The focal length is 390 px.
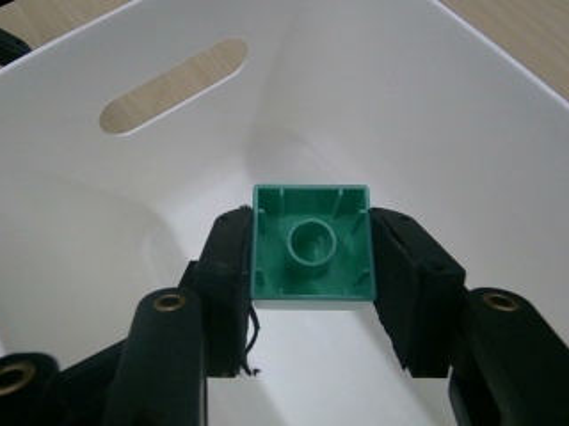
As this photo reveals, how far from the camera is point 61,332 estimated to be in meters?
0.133

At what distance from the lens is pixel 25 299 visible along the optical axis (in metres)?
0.125

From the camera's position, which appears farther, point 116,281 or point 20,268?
point 116,281

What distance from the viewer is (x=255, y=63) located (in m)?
0.212

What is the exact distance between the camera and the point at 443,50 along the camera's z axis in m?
0.154

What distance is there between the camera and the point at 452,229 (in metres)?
0.219

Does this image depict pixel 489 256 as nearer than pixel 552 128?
No

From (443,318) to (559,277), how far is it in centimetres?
13.1

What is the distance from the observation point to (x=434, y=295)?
2.82 inches

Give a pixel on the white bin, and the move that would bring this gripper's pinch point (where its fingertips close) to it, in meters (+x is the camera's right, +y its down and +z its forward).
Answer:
(472,144), offset (0.076, -0.037, 0.059)

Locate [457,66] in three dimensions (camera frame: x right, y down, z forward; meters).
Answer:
(0.068, -0.058, 0.153)

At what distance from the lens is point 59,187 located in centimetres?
18.3

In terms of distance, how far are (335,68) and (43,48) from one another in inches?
5.50

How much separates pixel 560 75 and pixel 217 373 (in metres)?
0.373

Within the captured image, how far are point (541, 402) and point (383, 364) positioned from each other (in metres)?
0.198

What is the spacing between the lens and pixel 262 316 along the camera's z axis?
0.801 ft

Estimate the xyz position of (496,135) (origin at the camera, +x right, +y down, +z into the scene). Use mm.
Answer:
(86, -31, 157)

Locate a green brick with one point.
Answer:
(310,242)

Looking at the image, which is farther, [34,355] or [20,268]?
[20,268]
